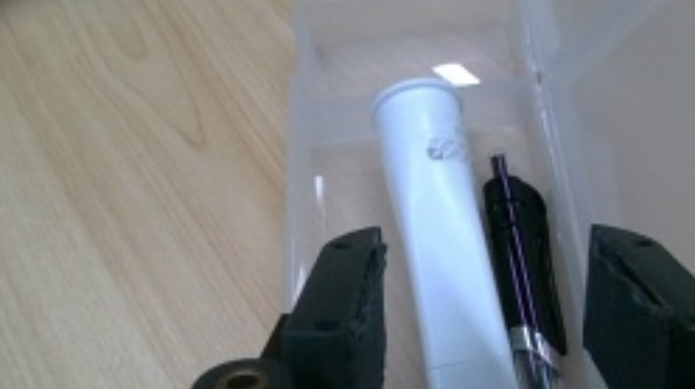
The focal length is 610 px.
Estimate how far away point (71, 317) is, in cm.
17.0
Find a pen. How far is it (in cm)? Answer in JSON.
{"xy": [522, 275], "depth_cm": 15.6}
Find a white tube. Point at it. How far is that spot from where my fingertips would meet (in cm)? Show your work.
Where the fingertips would meet: at (484, 278), depth ≈ 11.2 cm
White tube: at (446, 244), depth ≈ 15.0 cm
Forward = object depth - fingertip depth = 15.0 - 11.2 = 3.8 cm
Right of the fingertips ≈ -0.6 cm
Down from the fingertips ≈ -0.6 cm
Straight-line distance = √(forward² + right² + down²) = √(3.8² + (-0.6)² + (-0.6)²) = 3.9 cm
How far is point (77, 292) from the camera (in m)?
0.173
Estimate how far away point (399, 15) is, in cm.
21.0
